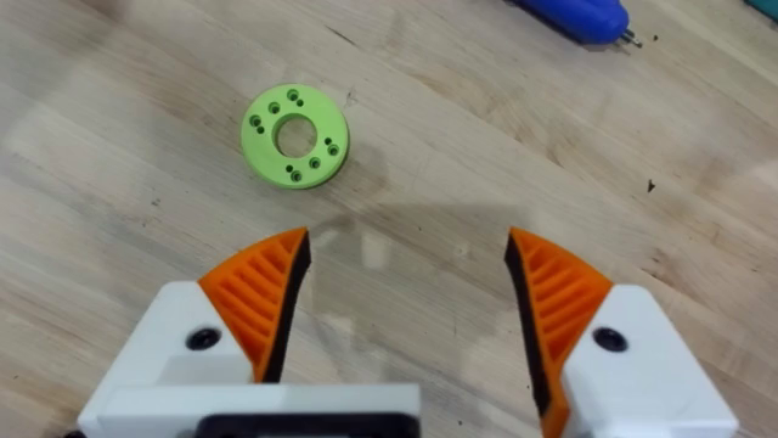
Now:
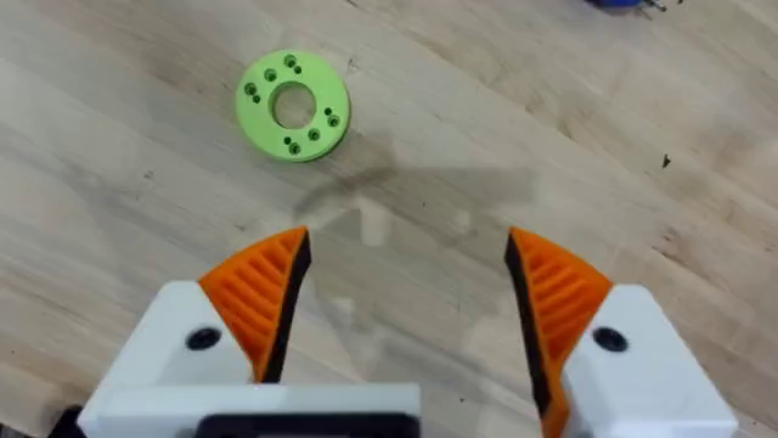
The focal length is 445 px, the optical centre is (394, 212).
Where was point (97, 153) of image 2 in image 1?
[107, 182]
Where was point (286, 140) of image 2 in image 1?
[288, 168]
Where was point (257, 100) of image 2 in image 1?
[261, 131]
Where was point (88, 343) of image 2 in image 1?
[90, 368]
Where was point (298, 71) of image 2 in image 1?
[300, 104]
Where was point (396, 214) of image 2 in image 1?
[394, 238]
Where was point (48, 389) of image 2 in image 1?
[48, 415]
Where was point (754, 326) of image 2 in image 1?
[745, 346]
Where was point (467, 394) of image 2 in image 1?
[465, 417]
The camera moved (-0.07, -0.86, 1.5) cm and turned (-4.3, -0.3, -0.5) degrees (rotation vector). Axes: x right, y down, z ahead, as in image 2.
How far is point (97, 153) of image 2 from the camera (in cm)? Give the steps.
Same point in image 1: (107, 182)
Lens distortion: small
Without the rotation = (107, 182) rotated by (4.3, 0.3, 0.5) degrees = (108, 146)
Parallax in x = 108 - 97 = 11 px
Pixels from centre = 108 - 394 = -286 px
Depth = (focal length × move right - pixels from centre × move ahead) / parallax = (445 × (-0.07) - (-286) × 1.5) / 11 = (-31.15 - (-429)) / 11 = 397.85 / 11 = 36.2 cm
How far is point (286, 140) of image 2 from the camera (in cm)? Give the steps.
Same point in image 1: (288, 168)
Lens distortion: small
Without the rotation = (288, 168) rotated by (4.3, 0.3, 0.5) degrees = (290, 133)
Parallax in y = 133 - 140 = -7 px, too small to triangulate
Depth by eye ≈ 36.1 cm
